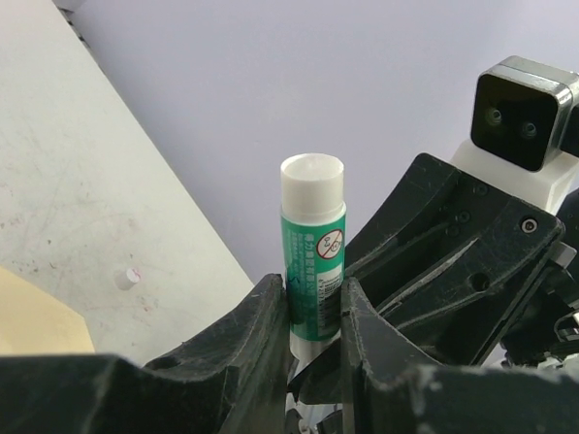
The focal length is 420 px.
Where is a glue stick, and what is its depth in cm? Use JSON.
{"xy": [313, 208], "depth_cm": 11.6}
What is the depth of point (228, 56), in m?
0.726
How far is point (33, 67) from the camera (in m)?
0.555
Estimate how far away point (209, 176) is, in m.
0.787
